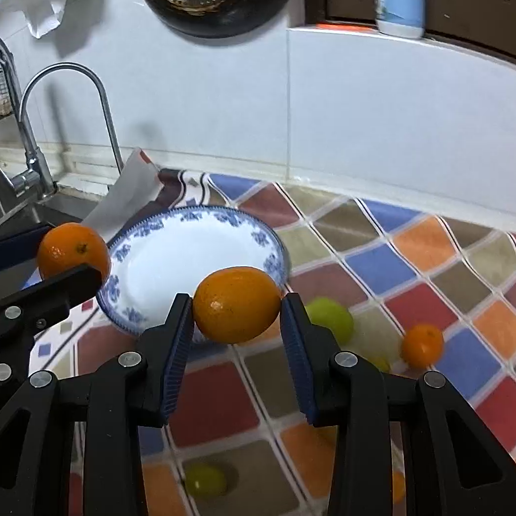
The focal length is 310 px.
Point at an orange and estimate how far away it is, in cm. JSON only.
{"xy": [236, 302], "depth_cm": 11.3}
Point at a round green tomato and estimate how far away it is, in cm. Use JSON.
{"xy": [327, 313], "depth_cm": 23.6}
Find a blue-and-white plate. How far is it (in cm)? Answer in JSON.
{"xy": [167, 253], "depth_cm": 37.0}
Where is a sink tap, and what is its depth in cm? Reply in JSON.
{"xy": [37, 167], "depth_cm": 52.9}
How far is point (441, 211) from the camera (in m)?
0.331
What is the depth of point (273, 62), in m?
0.340
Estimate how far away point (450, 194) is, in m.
0.330
